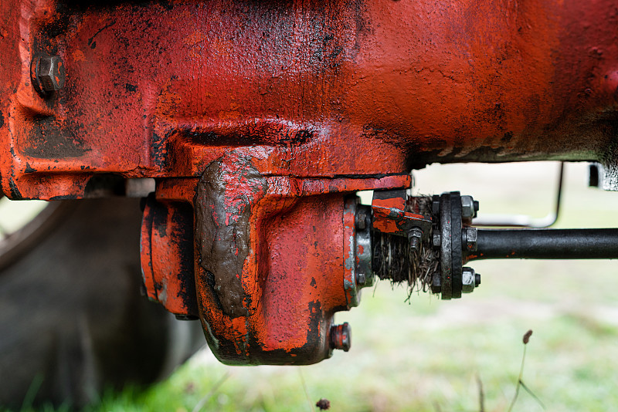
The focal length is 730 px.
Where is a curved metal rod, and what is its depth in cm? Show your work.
Pixel: (524, 217)
Opposite edges: (474, 225), (561, 200)
Size in the image = sqrt((561 - 474)^2 + (225 - 200)^2) = 91 px
Physical size ≈ 13.0 cm
Distance from the camera = focal length * physical size / size in the image = 730 * 13.0 / 91 = 104.3 cm
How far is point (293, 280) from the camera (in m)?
0.82
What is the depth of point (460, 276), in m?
0.82
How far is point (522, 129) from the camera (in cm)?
79.0
